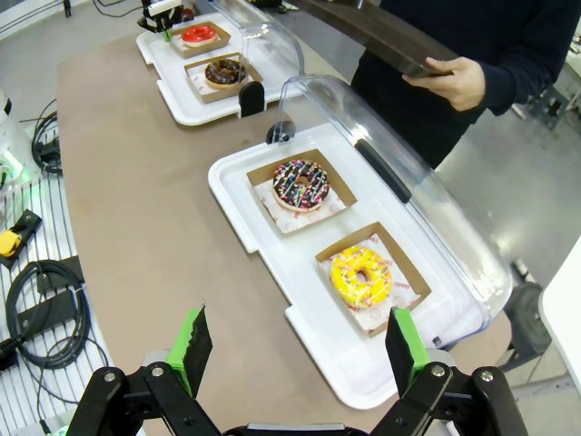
1. If the chocolate sprinkle donut at <224, 72> were pushed sideways until it fit snugly against the yellow donut at <359, 294>, which way would it travel in the photo, right or left?
A: right B: left
A
2. If someone pokes the left side of the chocolate sprinkle donut at <224, 72> from the camera's perspective, does it slide closer or farther with respect to the yellow donut at <359, 294>?
A: closer B: farther
A
3. If one arm comes in from the left edge of the photo and another from the right, which arm is nearer to the cardboard box at <186, 52>, left or right?
A: right B: left
B
